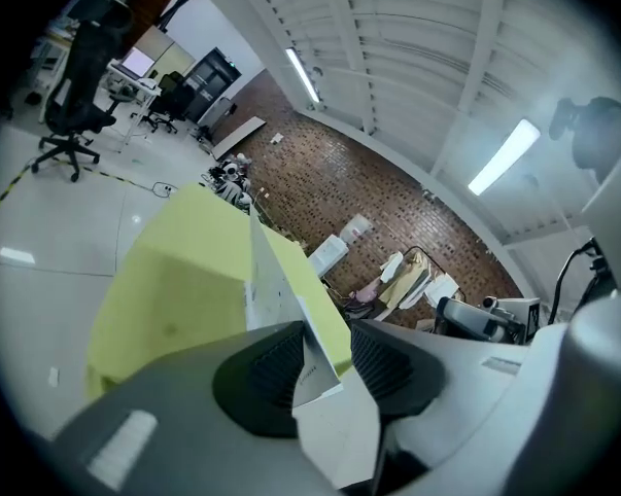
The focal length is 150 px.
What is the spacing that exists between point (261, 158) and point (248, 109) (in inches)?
121.25

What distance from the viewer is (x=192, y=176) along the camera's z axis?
6.790 ft

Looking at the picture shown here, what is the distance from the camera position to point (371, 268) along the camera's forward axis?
2.301m

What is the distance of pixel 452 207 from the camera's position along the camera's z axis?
6.112ft

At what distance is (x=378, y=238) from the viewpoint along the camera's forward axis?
230.9cm

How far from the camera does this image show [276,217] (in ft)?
10.164

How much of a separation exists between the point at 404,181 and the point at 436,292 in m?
1.826

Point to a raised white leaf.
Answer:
[272,284]

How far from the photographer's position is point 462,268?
5.655 feet

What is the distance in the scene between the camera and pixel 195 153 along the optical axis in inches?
110.87

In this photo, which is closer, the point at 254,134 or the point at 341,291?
the point at 341,291

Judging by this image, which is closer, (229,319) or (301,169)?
(229,319)

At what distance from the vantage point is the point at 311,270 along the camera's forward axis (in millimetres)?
715

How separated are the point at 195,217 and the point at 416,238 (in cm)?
257.7

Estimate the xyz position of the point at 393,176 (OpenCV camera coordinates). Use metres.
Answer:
(1.414, -1.237, 2.312)

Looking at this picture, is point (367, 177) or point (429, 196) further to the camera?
point (367, 177)

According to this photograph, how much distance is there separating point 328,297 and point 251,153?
4.535m

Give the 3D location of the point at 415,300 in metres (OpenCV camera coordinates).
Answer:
(1.277, 0.657, 1.613)
